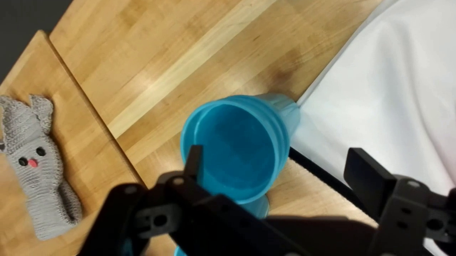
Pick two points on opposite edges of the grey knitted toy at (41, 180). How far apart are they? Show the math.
Actual size ≈ 26.2 cm
Edges: (19, 101), (57, 236)
Apparent size = √((57 - 19)² + (236 - 101)²) = 140 px
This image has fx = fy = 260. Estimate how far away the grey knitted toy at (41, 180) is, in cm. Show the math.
Distance = focal length × actual size / apparent size = 260 × 26.2 / 140 = 48.7 cm
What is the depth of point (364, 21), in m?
0.254
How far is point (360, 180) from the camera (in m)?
0.144
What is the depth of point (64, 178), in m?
0.488
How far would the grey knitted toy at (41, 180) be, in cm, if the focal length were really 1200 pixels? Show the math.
Distance = focal length × actual size / apparent size = 1200 × 26.2 / 140 = 224.6 cm
